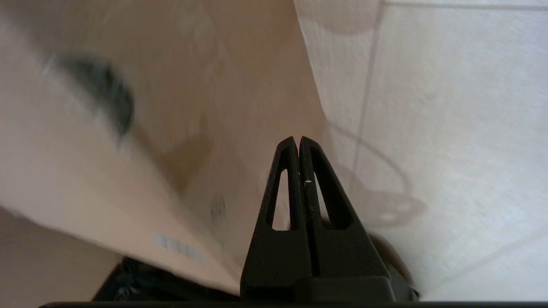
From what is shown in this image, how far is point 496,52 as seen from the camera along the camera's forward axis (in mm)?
165

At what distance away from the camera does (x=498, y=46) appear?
16.2 cm

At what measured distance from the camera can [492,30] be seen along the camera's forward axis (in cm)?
15.6

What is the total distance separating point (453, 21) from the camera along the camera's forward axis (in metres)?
0.16

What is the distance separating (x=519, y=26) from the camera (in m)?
0.15

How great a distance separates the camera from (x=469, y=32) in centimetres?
16.1
